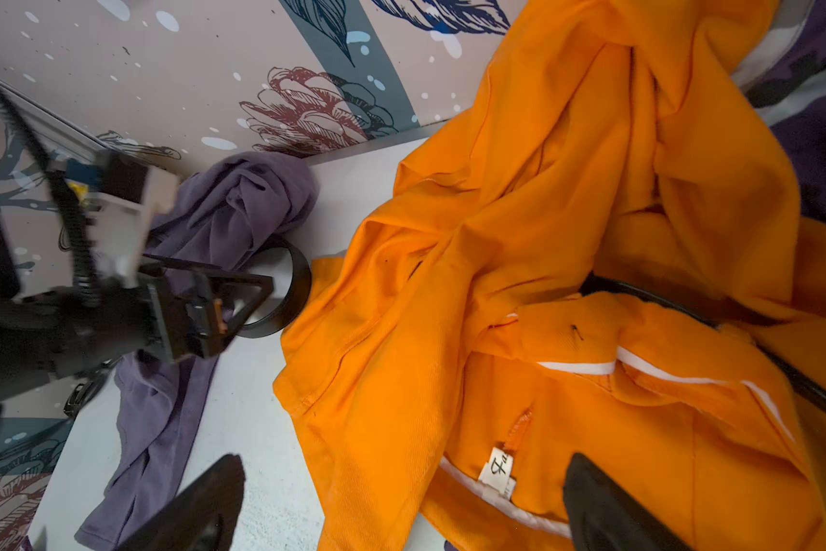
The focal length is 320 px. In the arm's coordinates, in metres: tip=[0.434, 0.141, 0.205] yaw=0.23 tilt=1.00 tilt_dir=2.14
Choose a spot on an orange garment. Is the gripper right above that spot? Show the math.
Orange garment: at (612, 163)
Where the gripper would land: (518, 463)
Offset right in the picture: about 0.096 m
Offset up in the picture: about 0.164 m
Picture right, in the arm's axes = (cos(yaw), sin(yaw)) = (cos(0.23), sin(0.23)) = (0.974, 0.228)
Picture up, in the arm's axes = (-sin(yaw), cos(yaw)) = (-0.228, 0.974)
Move = offset right * picture right + offset up * picture up = 0.096 * (0.974, 0.228) + 0.164 * (-0.228, 0.974) = (0.056, 0.182) m
New position = tip + move = (0.434, 0.141) + (0.056, 0.182) = (0.490, 0.323) m
Length of the move = sqrt(0.056^2 + 0.182^2) = 0.190 m
Lined up (within 0.02 m)? 0.190 >= 0.02, so no
